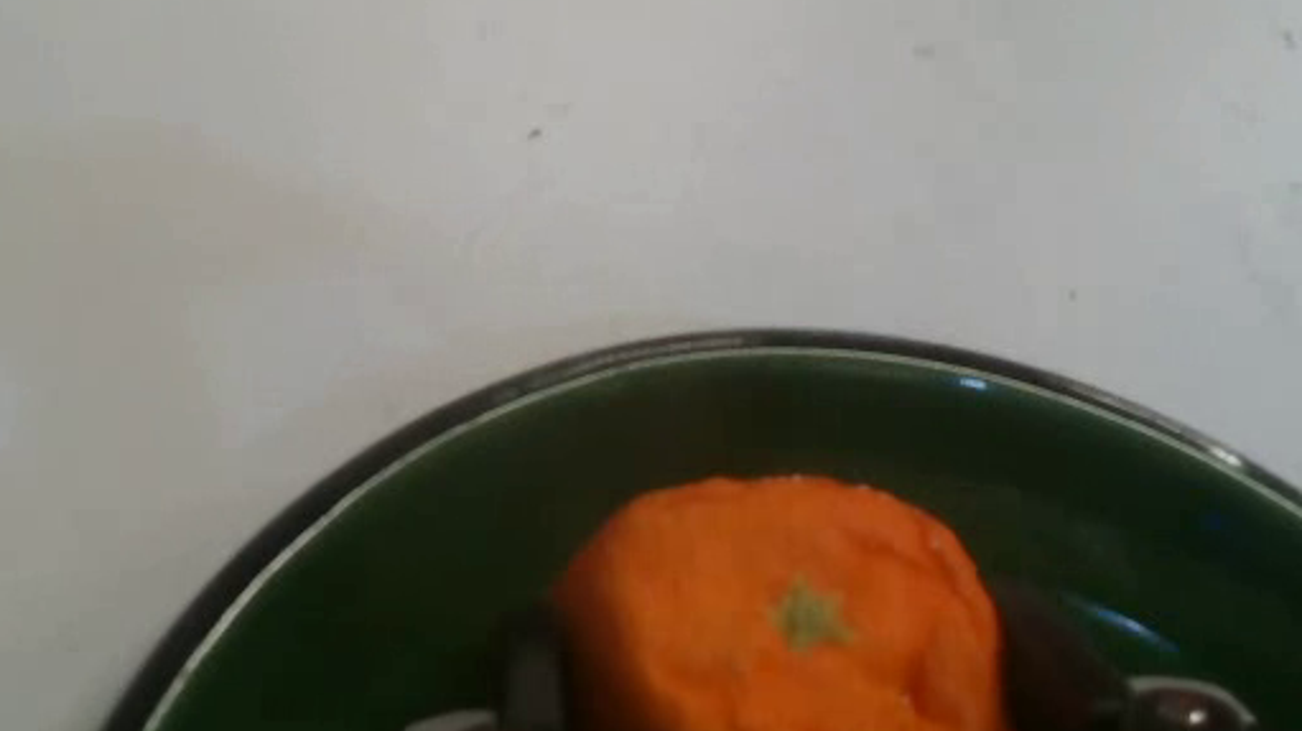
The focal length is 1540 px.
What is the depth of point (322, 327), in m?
0.257
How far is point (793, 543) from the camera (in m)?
0.173
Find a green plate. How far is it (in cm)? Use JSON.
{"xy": [360, 635], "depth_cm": 21.0}
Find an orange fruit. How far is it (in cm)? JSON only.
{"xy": [796, 678], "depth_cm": 15.9}
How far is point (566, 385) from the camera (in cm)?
22.8
